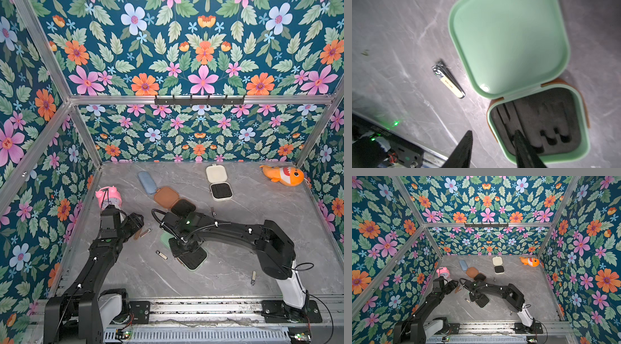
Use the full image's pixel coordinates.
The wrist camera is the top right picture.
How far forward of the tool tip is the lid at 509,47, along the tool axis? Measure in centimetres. 4.9 centimetres.
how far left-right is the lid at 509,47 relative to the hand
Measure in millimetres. Right 23 millimetres.
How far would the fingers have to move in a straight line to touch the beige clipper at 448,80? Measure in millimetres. 84 millimetres.
